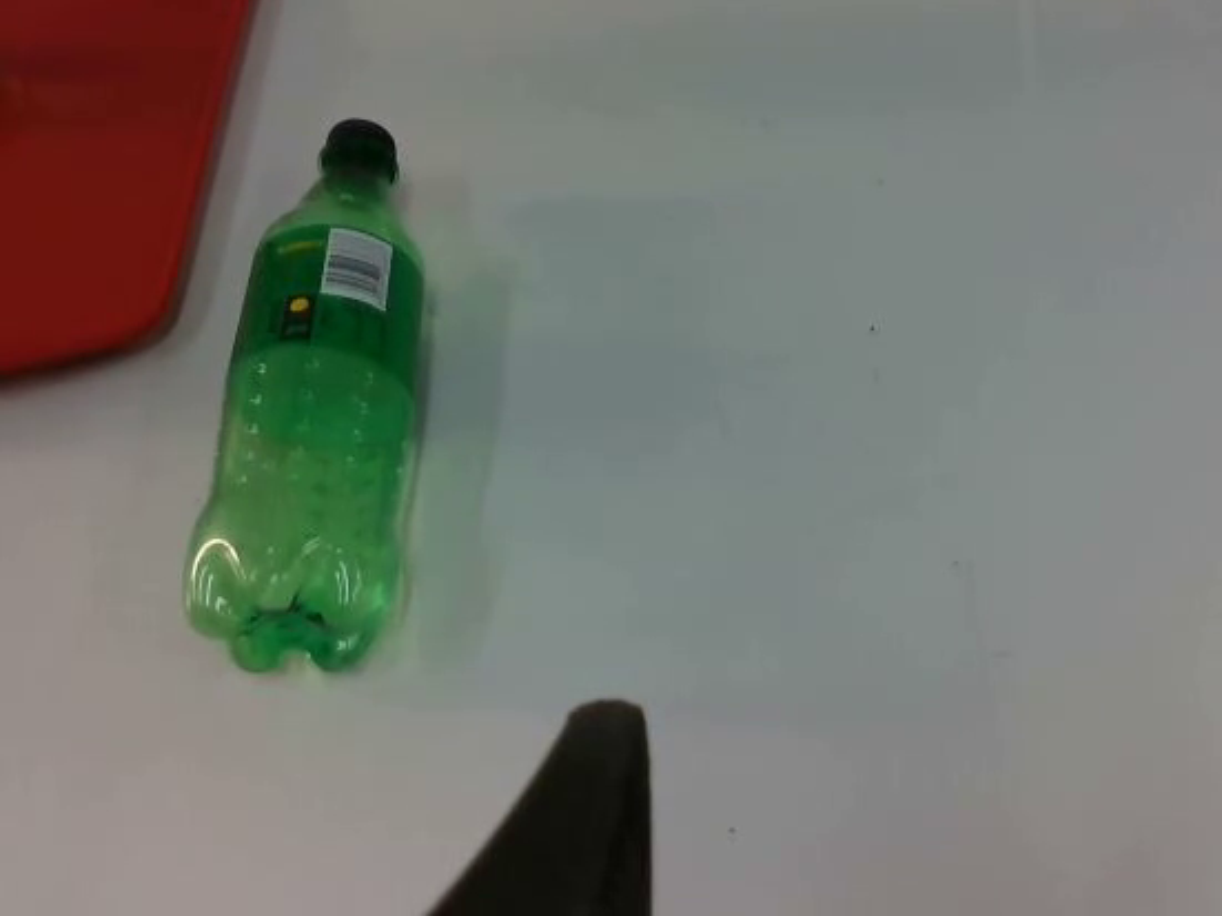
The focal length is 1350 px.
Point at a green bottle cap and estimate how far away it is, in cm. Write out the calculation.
Position in the image: (362, 145)
Opposite edges: (327, 141), (394, 153)
Size in the image = √((394 - 327)² + (153 - 141)²) = 68 px
Actual size ≈ 2.7 cm
Distance from the camera = focal length × actual size / size in the image = 1350 × 2.7 / 68 = 53.6 cm
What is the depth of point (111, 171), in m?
0.610
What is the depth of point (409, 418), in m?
0.478
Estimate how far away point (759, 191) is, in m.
0.588
